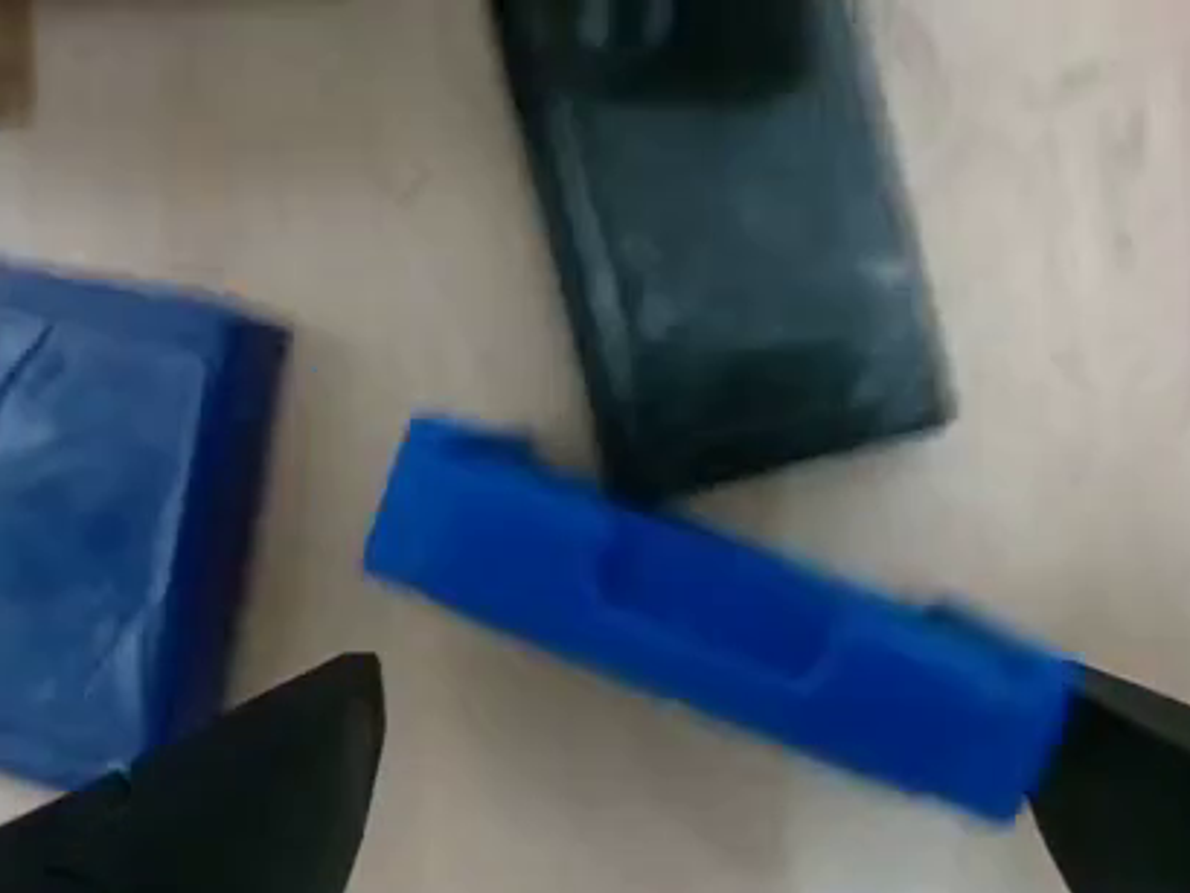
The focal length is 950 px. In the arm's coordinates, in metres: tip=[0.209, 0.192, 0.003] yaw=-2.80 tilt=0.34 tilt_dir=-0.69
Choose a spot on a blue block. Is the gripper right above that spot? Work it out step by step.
Blue block: pixel (897, 687)
Where the gripper would land: (690, 689)
Offset right in the image ≈ 0.019 m
Offset up in the image ≈ 0.007 m
Image right, in the arm's axes = (cos(yaw), sin(yaw)) = (cos(-2.80), sin(-2.80)) = (-0.942, -0.335)
Image up, in the arm's axes = (-sin(yaw), cos(yaw)) = (0.335, -0.942)
Move = offset right × image right + offset up × image up = 0.019 × (-0.942, -0.335) + 0.007 × (0.335, -0.942) = (-0.016, -0.013) m
Goal = tip + move = (0.209, 0.192) + (-0.016, -0.013) = (0.193, 0.179) m
Distance to move = √((-0.016)² + (-0.013)²) = 0.021 m
Lined up (within 0.02 m)? 0.021 ≥ 0.02, so no
